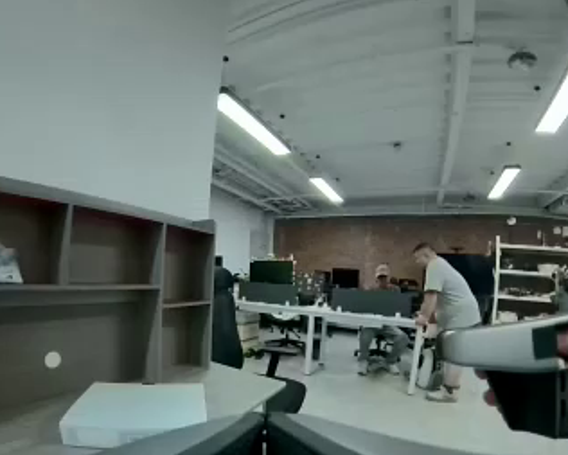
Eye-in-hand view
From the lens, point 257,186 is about 4.98 metres away.
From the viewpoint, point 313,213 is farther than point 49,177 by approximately 4.84 metres.
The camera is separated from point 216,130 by 3.45 metres.
